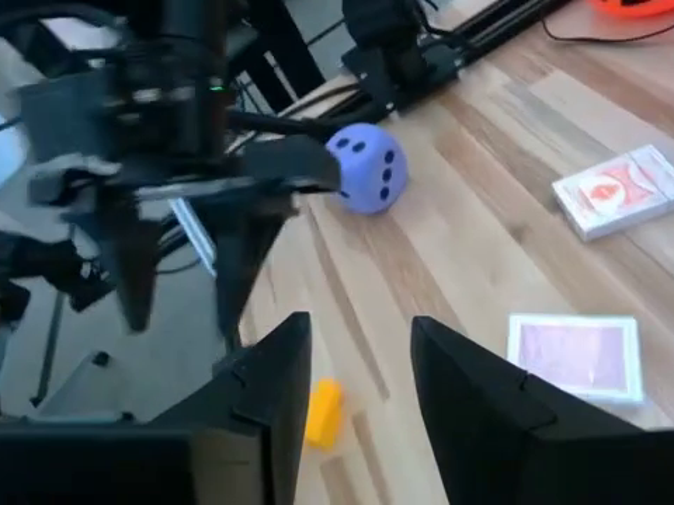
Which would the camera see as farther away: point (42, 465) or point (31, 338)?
point (31, 338)
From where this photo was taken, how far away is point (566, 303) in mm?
405 mm
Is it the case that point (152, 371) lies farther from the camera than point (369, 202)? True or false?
true
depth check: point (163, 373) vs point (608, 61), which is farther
point (163, 373)
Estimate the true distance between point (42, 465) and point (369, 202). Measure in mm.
519 mm
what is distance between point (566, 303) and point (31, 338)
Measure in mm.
2689 mm
